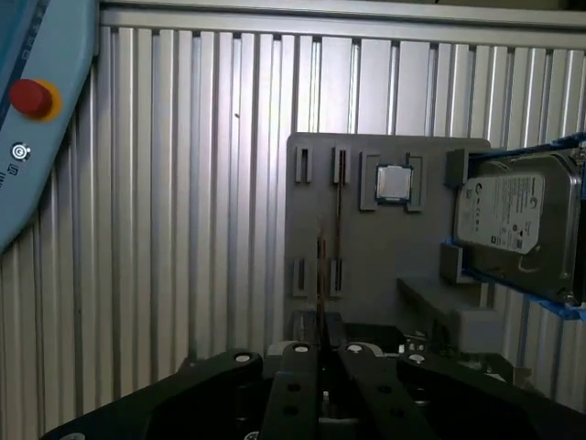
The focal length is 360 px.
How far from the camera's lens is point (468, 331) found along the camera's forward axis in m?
0.235

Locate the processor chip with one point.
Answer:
[395, 183]

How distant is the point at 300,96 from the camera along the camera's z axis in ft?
1.180

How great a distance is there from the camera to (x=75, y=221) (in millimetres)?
366

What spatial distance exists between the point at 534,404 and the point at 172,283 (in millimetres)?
340

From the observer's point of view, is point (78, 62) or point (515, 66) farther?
point (515, 66)

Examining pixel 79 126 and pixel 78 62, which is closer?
pixel 78 62

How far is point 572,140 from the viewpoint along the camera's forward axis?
0.223 m

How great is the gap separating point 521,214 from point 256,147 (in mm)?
238

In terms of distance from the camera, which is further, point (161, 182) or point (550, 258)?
point (161, 182)

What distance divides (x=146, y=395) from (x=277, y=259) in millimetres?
285

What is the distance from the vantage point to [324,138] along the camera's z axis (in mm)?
354

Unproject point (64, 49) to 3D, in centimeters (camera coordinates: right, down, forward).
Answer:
(-20.4, -15.6, 31.8)

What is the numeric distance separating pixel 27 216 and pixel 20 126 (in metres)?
0.083

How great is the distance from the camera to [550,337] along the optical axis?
1.274 feet

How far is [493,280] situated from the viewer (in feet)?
0.979

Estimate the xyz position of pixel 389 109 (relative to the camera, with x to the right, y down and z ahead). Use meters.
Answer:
(0.096, -0.115, 0.363)

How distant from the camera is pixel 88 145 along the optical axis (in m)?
0.358

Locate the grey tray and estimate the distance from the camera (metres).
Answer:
(367, 238), 0.364 metres
